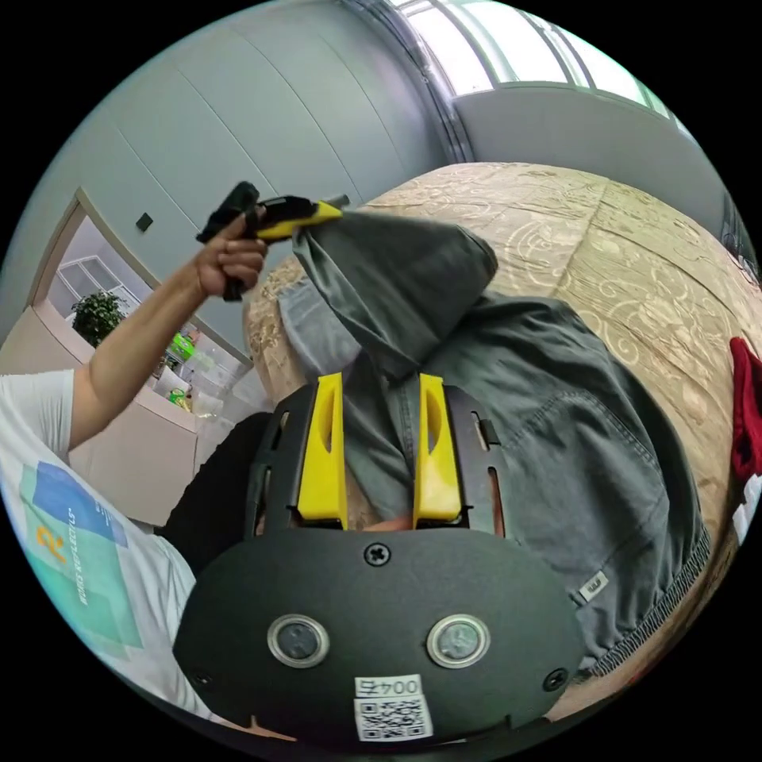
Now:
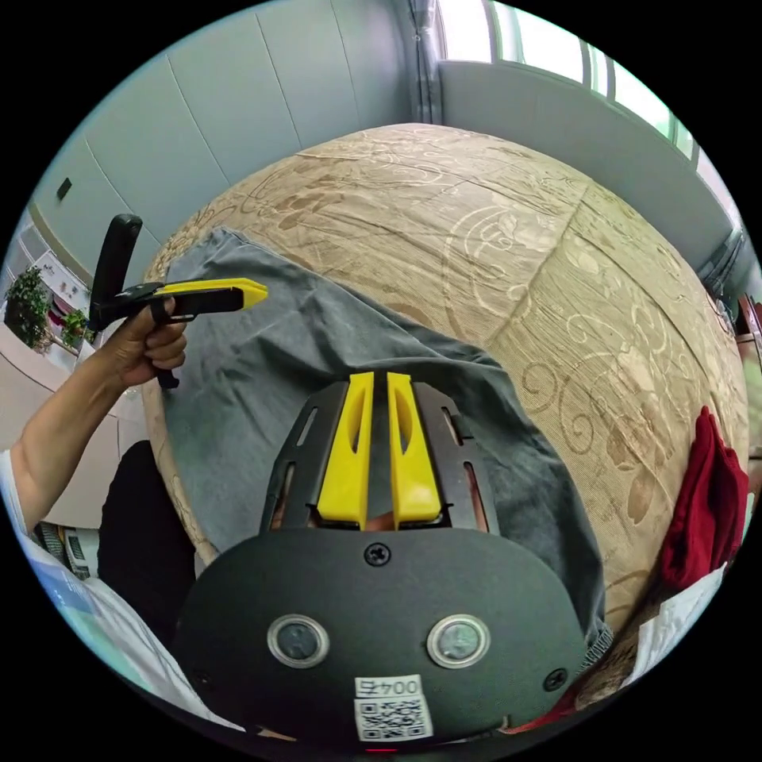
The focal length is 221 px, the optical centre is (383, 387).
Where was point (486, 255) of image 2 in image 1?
[534, 255]
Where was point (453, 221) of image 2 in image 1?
[507, 237]
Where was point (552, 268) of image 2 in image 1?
[582, 254]
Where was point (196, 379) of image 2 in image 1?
[335, 347]
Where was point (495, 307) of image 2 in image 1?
[545, 282]
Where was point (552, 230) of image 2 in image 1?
[579, 229]
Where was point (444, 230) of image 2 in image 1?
[502, 244]
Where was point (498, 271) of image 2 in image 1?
[544, 262]
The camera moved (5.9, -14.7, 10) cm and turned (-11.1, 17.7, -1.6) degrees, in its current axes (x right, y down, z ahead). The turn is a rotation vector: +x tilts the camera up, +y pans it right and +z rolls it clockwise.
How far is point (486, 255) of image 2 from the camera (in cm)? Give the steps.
In image 1: (534, 255)
Lens distortion: too large to triangulate
Estimated depth ≈ 28.1 cm
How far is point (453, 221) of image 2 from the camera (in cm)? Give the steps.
In image 1: (507, 237)
Lens distortion: too large to triangulate
Estimated depth ≈ 31.4 cm
